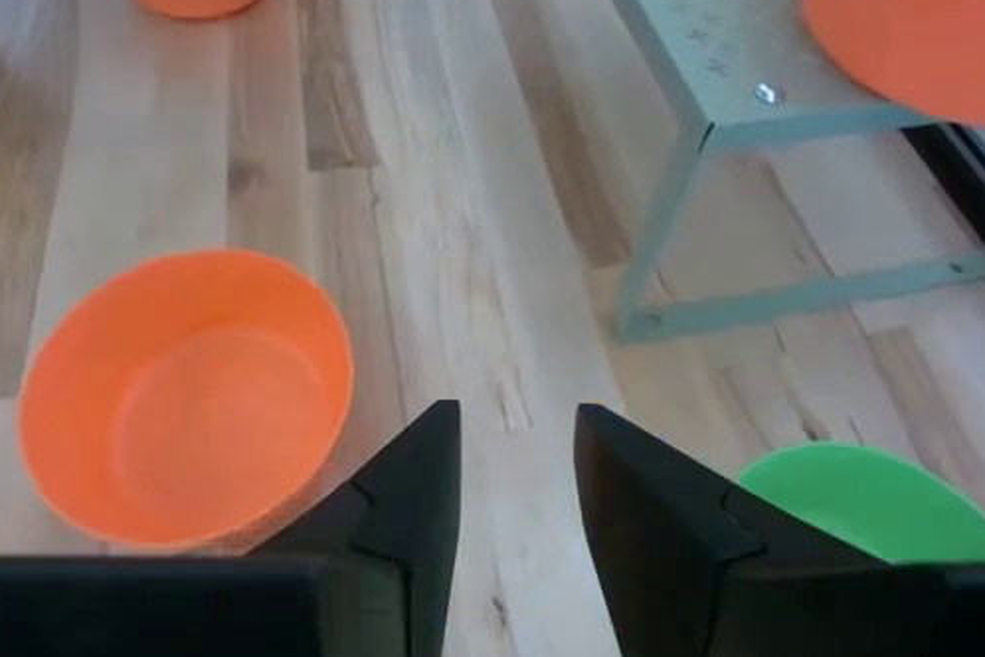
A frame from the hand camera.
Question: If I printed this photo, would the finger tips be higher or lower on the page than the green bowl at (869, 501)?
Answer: Higher

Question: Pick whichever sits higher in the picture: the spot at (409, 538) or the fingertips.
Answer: The fingertips

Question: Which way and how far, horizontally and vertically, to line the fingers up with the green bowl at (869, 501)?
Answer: Right 13.7 cm, down 8.7 cm

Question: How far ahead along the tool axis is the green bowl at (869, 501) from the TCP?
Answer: 9.6 cm

